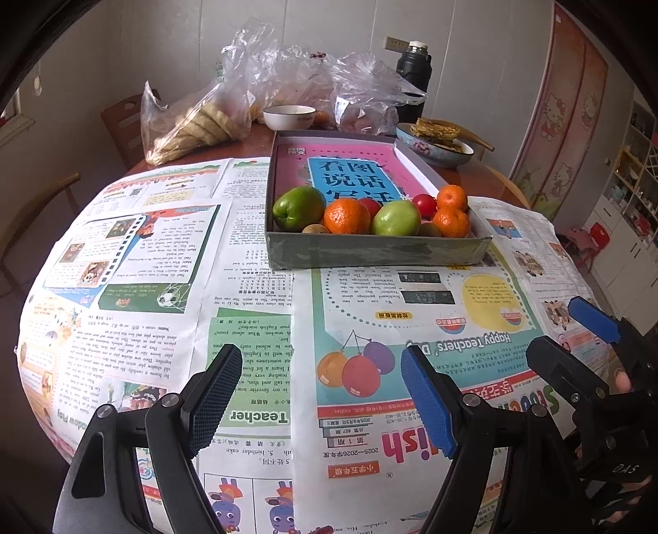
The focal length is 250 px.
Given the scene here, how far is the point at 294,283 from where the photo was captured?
210 mm

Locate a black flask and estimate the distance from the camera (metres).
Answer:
[413, 78], 0.499 metres

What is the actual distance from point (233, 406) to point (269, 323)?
0.07 metres

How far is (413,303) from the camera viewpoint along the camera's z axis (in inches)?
8.07

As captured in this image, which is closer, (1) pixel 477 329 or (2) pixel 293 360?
(2) pixel 293 360

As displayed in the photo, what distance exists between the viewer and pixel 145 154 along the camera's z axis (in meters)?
0.37

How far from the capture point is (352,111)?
1.471ft

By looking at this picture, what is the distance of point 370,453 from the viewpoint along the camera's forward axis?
12.4 centimetres

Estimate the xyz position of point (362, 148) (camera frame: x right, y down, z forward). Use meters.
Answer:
(0.070, -0.243, 0.415)

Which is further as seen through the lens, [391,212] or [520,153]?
[520,153]

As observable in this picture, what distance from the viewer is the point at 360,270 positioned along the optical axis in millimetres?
227

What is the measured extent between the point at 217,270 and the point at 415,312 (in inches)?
6.86

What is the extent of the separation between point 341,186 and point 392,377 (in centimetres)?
24.0

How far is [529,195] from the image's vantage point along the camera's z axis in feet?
4.64

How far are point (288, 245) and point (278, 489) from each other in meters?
0.17

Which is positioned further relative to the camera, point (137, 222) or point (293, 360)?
point (137, 222)

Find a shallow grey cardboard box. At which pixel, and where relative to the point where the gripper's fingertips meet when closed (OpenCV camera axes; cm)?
(370, 251), offset (4.0, -6.0, 8.1)

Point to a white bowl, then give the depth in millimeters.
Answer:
[289,116], 422 millimeters

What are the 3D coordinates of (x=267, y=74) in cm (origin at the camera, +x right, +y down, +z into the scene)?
(-11.9, -43.7, 39.4)

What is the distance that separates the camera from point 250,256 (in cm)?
22.8
